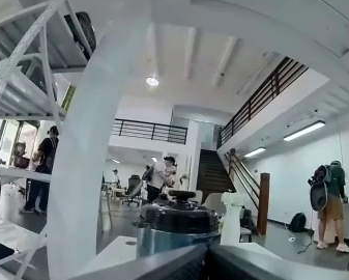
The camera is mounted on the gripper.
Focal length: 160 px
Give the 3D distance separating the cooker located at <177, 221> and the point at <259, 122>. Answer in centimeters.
371.9 cm.

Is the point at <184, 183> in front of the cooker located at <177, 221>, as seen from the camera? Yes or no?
No.

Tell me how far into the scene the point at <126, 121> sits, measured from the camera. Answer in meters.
6.939 m.

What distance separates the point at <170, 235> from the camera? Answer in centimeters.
34.3 cm.

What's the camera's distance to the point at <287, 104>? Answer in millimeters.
2424 mm.

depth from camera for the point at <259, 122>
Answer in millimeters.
3429 mm.

